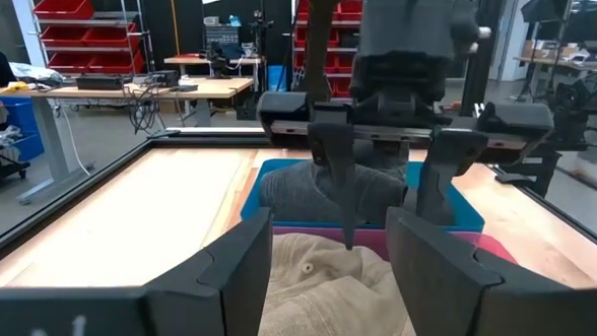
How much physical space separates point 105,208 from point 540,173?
3.062 ft

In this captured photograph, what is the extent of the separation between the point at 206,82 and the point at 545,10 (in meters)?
3.904

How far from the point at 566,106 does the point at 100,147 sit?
346.9 centimetres

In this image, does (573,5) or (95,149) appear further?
(573,5)

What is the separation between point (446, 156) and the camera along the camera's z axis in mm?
211

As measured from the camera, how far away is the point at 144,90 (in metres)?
2.012

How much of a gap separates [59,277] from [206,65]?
10.662 feet

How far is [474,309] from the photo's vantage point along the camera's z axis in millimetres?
61

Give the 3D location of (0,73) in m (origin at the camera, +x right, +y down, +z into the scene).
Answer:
(-1.888, -0.599, 2.078)

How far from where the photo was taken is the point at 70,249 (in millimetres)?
413

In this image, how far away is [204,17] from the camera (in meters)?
3.641

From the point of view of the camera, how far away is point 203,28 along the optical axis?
3534mm

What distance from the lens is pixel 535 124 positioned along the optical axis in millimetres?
195

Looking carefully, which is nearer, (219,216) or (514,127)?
(514,127)

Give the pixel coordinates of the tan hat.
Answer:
[319, 287]

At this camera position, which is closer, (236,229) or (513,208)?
(236,229)

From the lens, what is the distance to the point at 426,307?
79 millimetres

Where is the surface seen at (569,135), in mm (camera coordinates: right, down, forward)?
(638, -77, 761)
